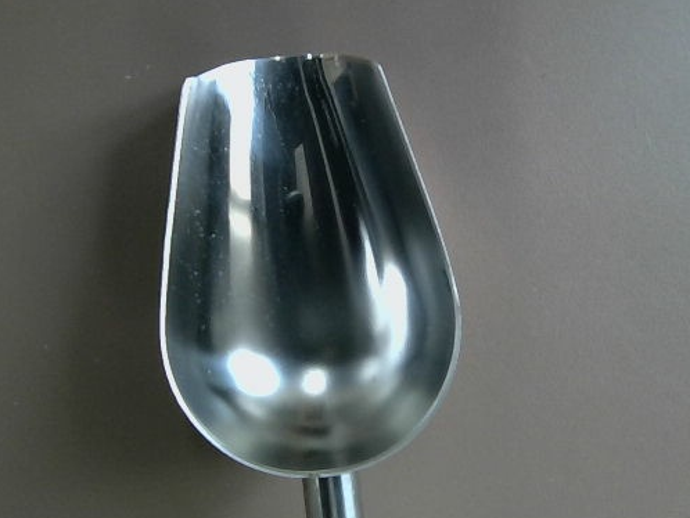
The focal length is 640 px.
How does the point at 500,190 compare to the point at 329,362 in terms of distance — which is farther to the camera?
the point at 500,190

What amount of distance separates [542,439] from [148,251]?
170mm

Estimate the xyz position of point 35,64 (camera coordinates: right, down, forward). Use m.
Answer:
(-0.115, -0.073, 0.233)

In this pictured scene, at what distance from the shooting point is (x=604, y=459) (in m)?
0.261

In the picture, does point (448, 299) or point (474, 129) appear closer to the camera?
point (448, 299)

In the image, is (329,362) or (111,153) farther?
(111,153)

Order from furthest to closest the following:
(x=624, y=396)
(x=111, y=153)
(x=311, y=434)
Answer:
(x=624, y=396)
(x=111, y=153)
(x=311, y=434)

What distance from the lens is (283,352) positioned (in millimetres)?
212

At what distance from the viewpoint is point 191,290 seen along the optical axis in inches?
8.28

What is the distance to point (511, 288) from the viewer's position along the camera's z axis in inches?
9.95

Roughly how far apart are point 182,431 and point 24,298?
0.078 meters

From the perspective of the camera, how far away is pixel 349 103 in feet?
0.704

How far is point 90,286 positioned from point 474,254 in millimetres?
147

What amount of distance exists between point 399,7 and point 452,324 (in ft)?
0.399

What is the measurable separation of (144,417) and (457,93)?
173 mm

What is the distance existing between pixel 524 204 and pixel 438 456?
0.104m

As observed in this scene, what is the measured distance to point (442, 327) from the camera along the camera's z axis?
0.697ft

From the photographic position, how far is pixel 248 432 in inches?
8.10

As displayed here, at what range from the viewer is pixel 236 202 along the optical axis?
0.695 ft

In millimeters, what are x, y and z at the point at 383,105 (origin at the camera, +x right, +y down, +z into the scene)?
(13, -53, 219)

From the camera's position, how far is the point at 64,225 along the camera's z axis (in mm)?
238

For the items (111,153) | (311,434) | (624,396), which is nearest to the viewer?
(311,434)

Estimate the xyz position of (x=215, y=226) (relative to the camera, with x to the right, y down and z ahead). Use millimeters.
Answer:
(-43, -11, 211)
